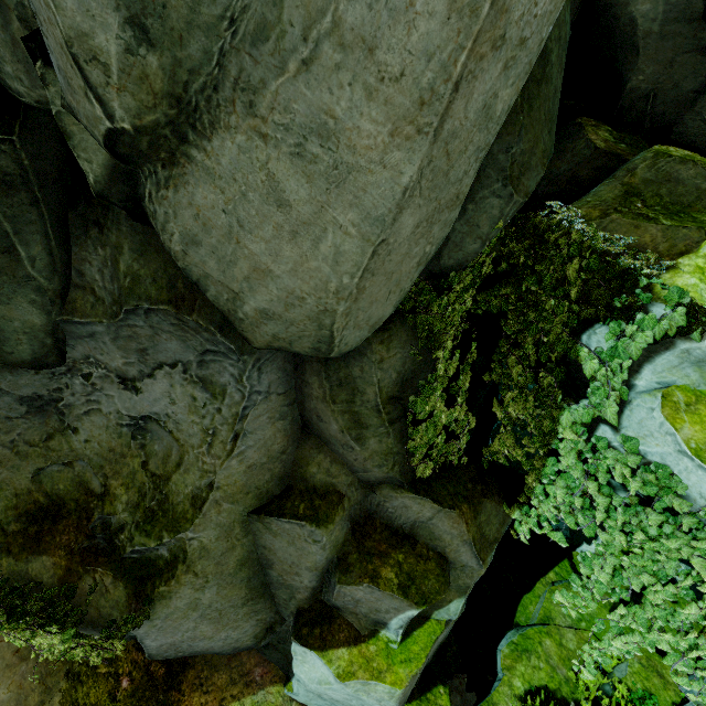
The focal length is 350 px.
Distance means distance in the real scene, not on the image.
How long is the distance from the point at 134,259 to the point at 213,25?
2.24 m

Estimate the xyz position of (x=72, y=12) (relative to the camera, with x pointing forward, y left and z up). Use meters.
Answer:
(1.73, 1.38, 1.67)

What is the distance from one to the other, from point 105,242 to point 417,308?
362cm

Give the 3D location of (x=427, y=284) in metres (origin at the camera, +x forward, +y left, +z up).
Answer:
(4.72, -1.00, 0.92)

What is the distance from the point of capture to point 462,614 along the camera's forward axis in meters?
8.95

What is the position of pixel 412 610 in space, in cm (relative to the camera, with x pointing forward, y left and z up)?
(504, -84, -368)

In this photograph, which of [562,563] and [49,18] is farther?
[562,563]

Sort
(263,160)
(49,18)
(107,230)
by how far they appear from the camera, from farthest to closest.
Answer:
(107,230), (263,160), (49,18)

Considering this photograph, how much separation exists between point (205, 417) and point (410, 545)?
3675mm

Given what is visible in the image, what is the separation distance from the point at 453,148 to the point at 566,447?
151 inches

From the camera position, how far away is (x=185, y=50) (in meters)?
2.04

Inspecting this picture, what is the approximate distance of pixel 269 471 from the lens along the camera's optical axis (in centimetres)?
515

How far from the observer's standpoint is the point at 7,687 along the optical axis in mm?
5285

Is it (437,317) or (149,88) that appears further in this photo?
(437,317)

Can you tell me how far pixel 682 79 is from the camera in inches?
223

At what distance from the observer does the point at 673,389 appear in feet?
12.7

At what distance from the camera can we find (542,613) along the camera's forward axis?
361 inches

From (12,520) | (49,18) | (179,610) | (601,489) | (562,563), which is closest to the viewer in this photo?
(49,18)

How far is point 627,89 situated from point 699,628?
1393 centimetres

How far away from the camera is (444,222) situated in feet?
10.7

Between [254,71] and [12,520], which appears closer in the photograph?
[254,71]

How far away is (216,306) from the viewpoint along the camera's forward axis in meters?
3.45

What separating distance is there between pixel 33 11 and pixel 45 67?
420 mm
